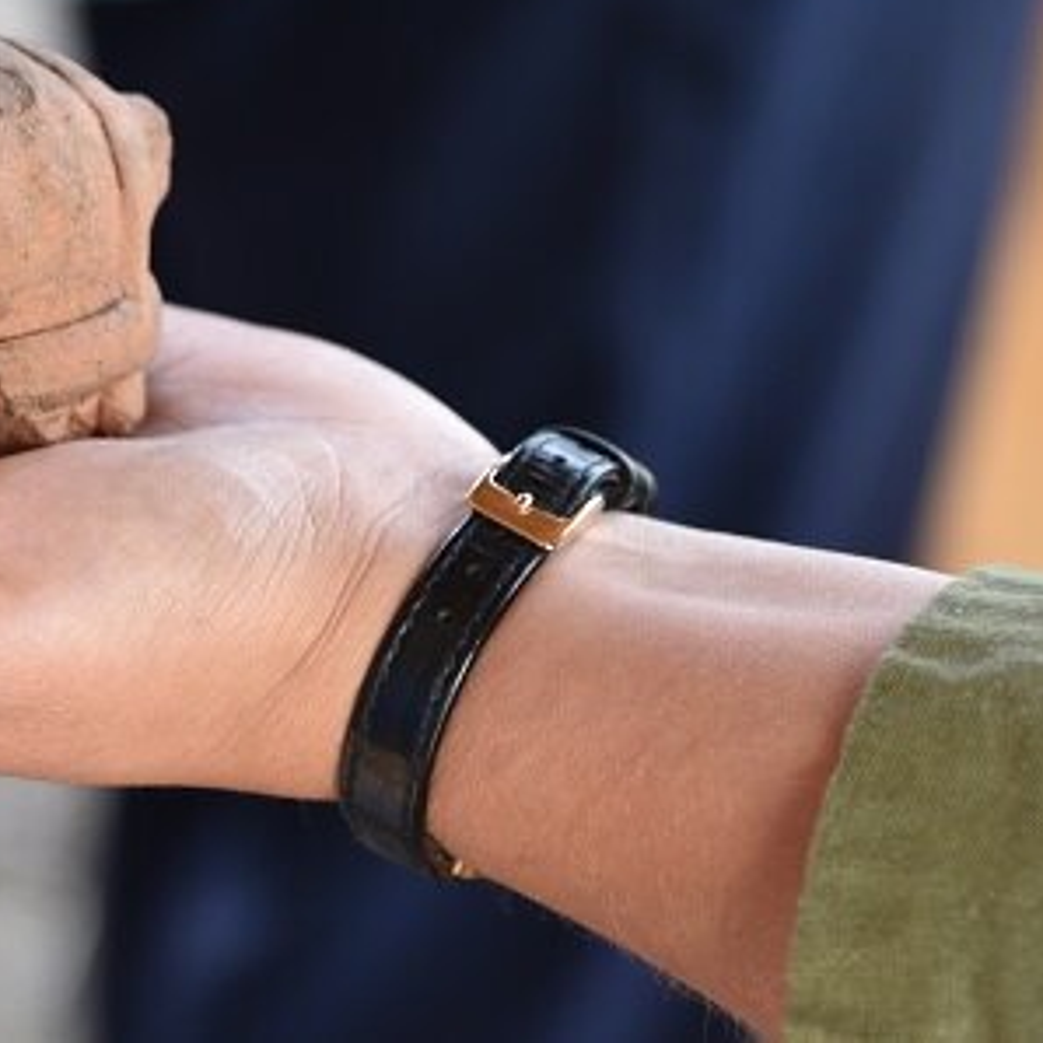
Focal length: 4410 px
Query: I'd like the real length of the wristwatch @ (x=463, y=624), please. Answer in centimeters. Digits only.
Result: 5.9
